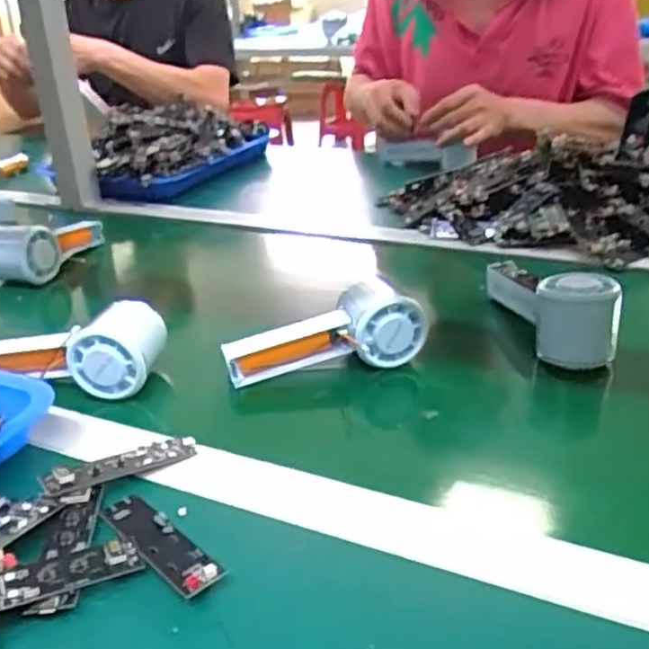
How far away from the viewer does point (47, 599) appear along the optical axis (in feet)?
1.07

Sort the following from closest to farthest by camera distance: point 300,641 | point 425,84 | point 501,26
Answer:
point 300,641
point 501,26
point 425,84

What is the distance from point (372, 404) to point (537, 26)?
0.76 metres

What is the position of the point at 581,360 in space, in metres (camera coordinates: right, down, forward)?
(0.190, 0.027, 0.513)

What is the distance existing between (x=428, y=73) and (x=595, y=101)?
0.27m

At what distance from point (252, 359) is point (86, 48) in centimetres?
112.4

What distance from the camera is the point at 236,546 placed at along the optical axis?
366mm

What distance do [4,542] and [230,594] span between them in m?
0.12

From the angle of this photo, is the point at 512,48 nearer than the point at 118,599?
No

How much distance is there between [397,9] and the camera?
3.700ft

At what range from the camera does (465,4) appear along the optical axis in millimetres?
1077

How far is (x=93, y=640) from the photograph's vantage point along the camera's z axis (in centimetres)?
31.5

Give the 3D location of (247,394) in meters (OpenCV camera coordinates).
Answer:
(-0.058, 0.053, 0.528)

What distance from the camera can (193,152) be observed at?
1.00m

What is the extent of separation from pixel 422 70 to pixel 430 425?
80.7 centimetres

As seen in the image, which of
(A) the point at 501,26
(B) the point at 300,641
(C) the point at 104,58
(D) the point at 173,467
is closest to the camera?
(B) the point at 300,641

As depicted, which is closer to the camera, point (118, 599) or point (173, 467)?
point (118, 599)

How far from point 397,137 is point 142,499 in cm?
80.6

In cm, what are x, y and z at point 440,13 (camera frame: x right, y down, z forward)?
(18.2, -48.8, 110.2)

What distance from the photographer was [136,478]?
414 millimetres

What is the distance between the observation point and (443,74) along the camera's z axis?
1186mm

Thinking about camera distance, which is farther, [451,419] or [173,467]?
[451,419]

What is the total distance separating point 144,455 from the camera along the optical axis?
0.43 m
